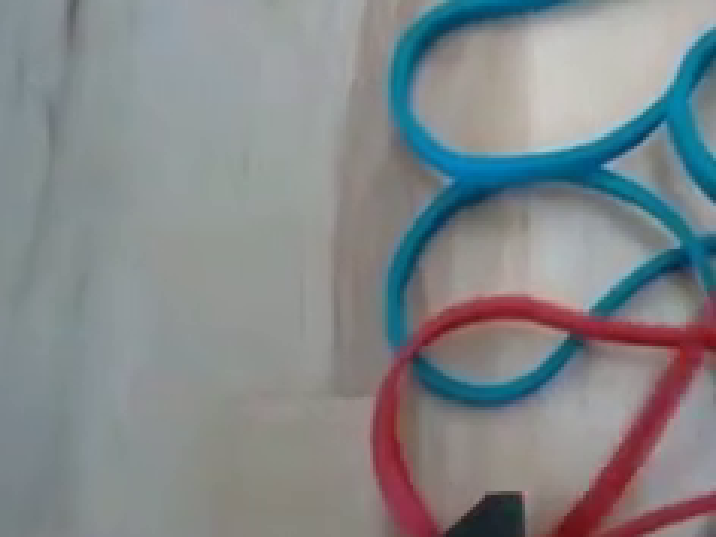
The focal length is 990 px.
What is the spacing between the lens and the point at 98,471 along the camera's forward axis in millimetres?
117

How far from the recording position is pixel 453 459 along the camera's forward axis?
4.42 inches

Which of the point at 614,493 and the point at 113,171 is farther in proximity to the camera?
the point at 113,171

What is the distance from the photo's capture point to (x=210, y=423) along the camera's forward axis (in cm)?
11.7

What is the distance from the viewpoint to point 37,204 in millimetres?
128

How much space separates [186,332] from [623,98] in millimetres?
61

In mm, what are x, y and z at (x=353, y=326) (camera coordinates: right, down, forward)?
(0, 7, 118)

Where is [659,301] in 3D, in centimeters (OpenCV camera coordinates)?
(3.6, 0.4, 11.4)

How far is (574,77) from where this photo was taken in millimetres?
124

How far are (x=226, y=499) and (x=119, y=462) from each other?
0.013 m

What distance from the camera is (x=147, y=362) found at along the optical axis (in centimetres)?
12.0

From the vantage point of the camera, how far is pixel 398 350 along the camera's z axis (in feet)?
0.379

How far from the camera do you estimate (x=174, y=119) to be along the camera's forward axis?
0.129 meters

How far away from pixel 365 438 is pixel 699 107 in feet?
0.193

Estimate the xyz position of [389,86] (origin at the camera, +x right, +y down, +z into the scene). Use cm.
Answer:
(0.4, -2.2, 12.6)

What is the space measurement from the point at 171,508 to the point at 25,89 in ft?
0.181

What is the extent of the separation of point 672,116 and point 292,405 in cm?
5.7

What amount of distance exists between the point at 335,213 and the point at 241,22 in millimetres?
28

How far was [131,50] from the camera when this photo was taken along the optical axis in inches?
5.20
